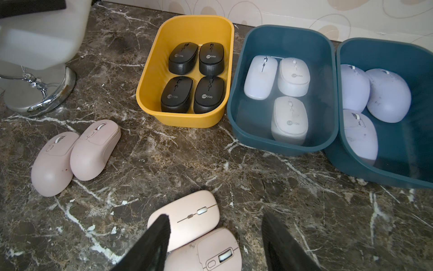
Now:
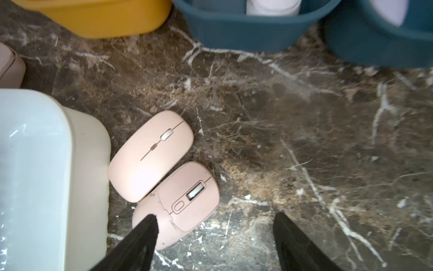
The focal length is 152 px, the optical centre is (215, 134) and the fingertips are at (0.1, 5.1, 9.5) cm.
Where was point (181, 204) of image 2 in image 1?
[213, 263]
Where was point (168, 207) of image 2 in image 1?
[203, 262]
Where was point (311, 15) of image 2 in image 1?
[314, 148]
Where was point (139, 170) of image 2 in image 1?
[175, 229]
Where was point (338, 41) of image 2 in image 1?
[334, 159]
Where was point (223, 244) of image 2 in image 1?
out of view
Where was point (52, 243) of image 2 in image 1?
out of view
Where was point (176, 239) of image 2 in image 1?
out of view
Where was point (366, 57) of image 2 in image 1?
[355, 173]
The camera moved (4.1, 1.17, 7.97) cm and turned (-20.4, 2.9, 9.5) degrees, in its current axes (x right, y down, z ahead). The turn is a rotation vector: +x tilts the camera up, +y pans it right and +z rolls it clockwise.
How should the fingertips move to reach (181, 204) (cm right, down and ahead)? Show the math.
Match in image 1: (213, 263)
Lens distortion: small
With the camera's turn undone = (213, 263) rotated by (20.4, -2.9, -9.5) degrees = (220, 189)
Disparity in x = 220 - 181 = 39 px
Pixels from centre = 220 - 215 = 5 px
Depth = (focal length * move right - pixels from centre * move ahead) / disparity = (152 * 4.1 - 5 * 7.97) / 39 = (623.2 - 39.85) / 39 = 583.35 / 39 = 15.0 cm
Right of the camera ≈ -3.4 cm
Down from the camera ≈ 6.4 cm
Offset = (right, down, depth) - fingertips = (-3.4, 6.4, 15.0) - (0.1, 5.1, 9.5) = (-3.5, 1.3, 5.5) cm
Between the fingers? no
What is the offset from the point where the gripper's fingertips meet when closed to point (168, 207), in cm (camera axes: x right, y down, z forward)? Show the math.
Match in image 1: (203, 262)
Lens distortion: small
With the camera's turn undone = (203, 262) rotated by (20.4, -2.9, -9.5) degrees = (212, 189)
Disparity in x = 212 - 168 = 44 px
Pixels from centre = 212 - 215 = -3 px
Depth = (focal length * move right - pixels from centre * move ahead) / disparity = (152 * 4.1 - (-3) * 7.97) / 44 = (623.2 - (-23.91)) / 44 = 647.11 / 44 = 14.7 cm
Right of the camera ≈ -4.6 cm
Down from the camera ≈ 6.6 cm
Offset = (right, down, depth) - fingertips = (-4.6, 6.6, 14.7) - (0.1, 5.1, 9.5) = (-4.7, 1.5, 5.2) cm
Between the fingers? no
